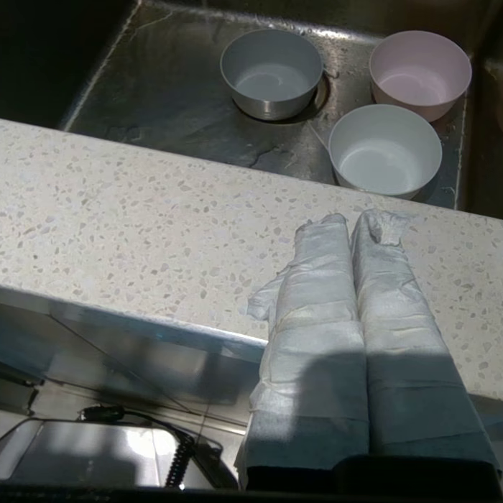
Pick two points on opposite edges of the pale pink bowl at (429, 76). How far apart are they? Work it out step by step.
Physical size ≈ 13.0 cm
Opposite edges: (371, 55), (466, 89)
Size in the image = √((466 - 371)² + (89 - 55)²) = 101 px
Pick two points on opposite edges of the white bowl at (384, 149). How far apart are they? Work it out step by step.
Physical size ≈ 12.6 cm
Opposite edges: (329, 139), (440, 159)
Size in the image = √((440 - 329)² + (159 - 139)²) = 113 px
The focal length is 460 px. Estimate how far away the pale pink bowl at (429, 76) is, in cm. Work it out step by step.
Depth = focal length · physical size / size in the image = 460 · 13.0 / 101 = 59.2 cm
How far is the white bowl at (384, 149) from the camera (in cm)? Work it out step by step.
Depth = focal length · physical size / size in the image = 460 · 12.6 / 113 = 51.3 cm
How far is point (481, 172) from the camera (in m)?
0.49
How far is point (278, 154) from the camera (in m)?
0.56
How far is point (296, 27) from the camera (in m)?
0.67
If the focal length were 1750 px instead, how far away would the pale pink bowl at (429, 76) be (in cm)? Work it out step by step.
Depth = focal length · physical size / size in the image = 1750 · 13.0 / 101 = 225.2 cm
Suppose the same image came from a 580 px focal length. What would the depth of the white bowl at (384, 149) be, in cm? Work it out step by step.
Depth = focal length · physical size / size in the image = 580 · 12.6 / 113 = 64.7 cm
